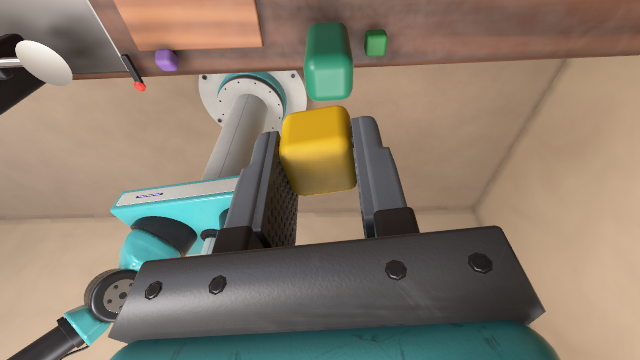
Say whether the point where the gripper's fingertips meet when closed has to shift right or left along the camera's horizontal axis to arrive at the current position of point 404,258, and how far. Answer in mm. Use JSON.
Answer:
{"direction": "right", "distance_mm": 19}

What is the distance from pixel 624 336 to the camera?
1.041 meters

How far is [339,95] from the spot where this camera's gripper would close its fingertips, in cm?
26.7

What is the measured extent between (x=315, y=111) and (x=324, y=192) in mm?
37

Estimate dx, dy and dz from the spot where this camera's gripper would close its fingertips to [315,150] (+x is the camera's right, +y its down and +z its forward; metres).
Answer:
(-0.003, 0.000, -0.024)

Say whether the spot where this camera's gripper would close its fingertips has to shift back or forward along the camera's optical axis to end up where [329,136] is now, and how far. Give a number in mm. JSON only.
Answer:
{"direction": "back", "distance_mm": 23}

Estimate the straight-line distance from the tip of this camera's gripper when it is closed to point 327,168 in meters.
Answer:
0.020

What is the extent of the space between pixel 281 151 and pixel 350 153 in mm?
28

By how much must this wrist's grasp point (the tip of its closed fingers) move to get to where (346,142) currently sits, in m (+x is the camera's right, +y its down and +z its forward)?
(0.010, -0.003, -0.025)

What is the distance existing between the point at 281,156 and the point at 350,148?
0.093ft

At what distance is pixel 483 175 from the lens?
1.833 metres

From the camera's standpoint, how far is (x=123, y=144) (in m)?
1.653

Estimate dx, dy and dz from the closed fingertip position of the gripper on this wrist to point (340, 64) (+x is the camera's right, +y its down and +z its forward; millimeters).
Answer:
(25, -136, 214)

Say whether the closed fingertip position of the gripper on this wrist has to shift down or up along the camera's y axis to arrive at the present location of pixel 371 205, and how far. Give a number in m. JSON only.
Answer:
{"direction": "down", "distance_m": 0.020}

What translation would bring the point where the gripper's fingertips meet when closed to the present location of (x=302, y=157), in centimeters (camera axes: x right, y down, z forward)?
(-0.8, 0.3, -2.2)

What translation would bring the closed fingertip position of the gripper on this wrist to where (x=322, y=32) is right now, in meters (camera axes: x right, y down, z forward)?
(0.003, -0.207, 0.267)

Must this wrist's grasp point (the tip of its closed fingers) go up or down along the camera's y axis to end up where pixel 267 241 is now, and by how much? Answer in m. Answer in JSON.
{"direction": "down", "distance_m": 0.033}

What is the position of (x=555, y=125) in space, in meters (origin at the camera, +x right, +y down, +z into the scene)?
(1.167, -0.270, 1.331)

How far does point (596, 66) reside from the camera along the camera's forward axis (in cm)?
112.0

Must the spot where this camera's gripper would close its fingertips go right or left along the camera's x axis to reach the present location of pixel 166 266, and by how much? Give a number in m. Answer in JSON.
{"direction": "left", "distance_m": 0.043}
